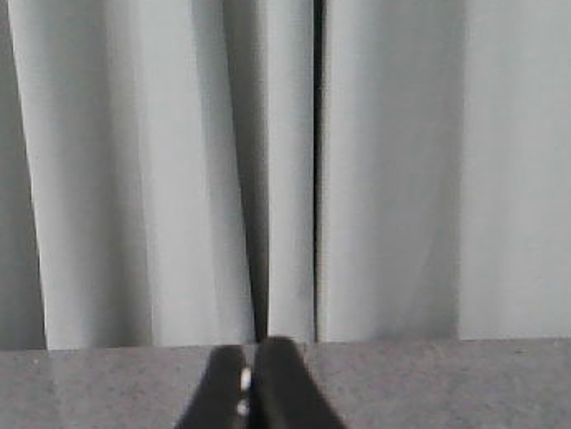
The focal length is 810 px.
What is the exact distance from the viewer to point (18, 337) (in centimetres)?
76.2

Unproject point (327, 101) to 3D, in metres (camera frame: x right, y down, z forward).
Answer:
(0.034, -0.091, 0.651)

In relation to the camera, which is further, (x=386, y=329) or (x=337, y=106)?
(x=386, y=329)

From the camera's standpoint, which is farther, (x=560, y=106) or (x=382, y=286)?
(x=382, y=286)

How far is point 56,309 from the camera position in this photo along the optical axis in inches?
28.28

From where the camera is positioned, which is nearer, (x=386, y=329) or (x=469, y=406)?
(x=469, y=406)

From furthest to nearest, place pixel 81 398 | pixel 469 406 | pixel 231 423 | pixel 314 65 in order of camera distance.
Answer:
pixel 314 65 > pixel 81 398 > pixel 469 406 > pixel 231 423

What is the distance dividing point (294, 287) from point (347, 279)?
4.5cm

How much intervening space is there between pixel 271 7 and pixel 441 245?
249 mm

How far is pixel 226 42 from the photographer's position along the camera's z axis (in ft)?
2.21

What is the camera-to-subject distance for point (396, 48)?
2.133 ft

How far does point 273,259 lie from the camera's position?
26.91 inches

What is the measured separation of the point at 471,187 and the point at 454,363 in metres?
0.15

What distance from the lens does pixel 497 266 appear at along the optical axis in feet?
2.32

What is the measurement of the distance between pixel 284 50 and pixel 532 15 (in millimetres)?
195

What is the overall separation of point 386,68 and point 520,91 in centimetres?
11.0

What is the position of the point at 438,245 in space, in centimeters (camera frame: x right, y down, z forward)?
(13.1, 2.6, 70.8)

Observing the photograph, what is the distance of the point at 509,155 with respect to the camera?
2.228ft

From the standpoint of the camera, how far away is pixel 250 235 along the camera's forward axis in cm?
70.2

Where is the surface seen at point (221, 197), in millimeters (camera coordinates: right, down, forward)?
(-53, -14, 673)

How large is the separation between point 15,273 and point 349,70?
361mm

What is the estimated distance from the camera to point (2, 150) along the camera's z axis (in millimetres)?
719

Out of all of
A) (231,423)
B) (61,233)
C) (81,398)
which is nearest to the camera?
(231,423)
